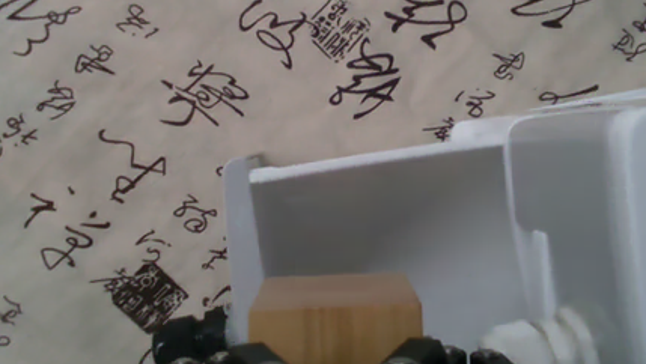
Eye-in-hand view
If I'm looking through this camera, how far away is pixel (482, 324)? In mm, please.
It's roughly 357mm from the lens.
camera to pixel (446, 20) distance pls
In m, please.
Depth: 0.375m.
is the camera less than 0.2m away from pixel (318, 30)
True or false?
False
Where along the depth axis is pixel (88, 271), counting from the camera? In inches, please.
That's 14.5in.
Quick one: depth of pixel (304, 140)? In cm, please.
Estimated at 37.3cm.
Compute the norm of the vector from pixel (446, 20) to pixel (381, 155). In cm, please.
Just about 8.9cm.
